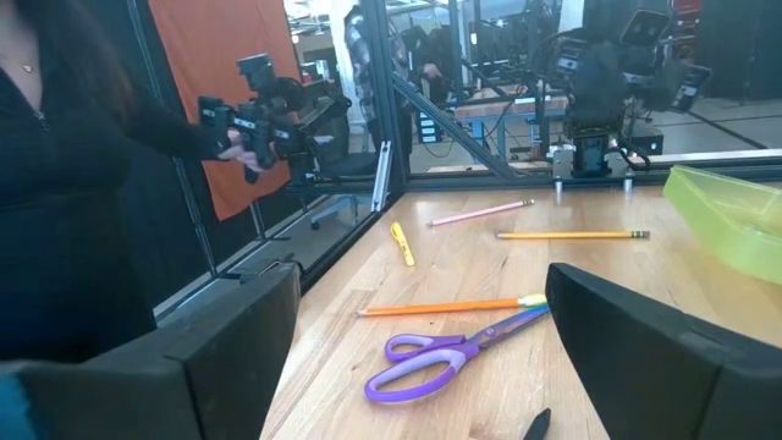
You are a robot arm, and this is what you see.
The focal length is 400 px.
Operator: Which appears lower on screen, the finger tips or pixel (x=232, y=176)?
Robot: In the frame, the finger tips appear lower than pixel (x=232, y=176).
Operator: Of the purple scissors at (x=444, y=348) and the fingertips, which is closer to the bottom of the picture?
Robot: The purple scissors at (x=444, y=348) is nearer the bottom of the picture than the fingertips.
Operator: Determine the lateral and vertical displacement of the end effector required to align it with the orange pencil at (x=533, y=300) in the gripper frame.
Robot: The in-plane displacement from the gripper axis to the orange pencil at (x=533, y=300) amounts to 13.4 centimetres to the right and 16.3 centimetres down.
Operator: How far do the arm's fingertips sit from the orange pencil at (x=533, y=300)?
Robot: The gap from the gripper tips to the orange pencil at (x=533, y=300) is around 32.9 centimetres.
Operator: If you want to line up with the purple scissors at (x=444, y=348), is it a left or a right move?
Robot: With respect to the fingers, the purple scissors at (x=444, y=348) is located on the right.
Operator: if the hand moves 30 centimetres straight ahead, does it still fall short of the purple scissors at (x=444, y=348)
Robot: no
